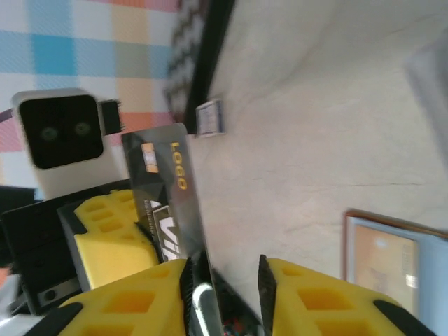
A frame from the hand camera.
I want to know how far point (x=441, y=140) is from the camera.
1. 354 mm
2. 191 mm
2. 191 mm

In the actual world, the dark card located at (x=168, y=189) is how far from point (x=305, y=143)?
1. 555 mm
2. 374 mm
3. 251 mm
3. 251 mm

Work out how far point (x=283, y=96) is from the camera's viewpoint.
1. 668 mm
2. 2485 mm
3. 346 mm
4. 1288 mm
3. 346 mm

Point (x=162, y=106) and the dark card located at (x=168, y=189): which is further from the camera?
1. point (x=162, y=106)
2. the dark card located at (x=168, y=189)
1. point (x=162, y=106)

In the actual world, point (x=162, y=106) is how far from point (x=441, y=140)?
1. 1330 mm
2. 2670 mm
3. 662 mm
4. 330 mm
3. 662 mm

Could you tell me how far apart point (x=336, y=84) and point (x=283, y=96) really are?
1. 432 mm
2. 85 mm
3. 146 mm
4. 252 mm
2. 85 mm

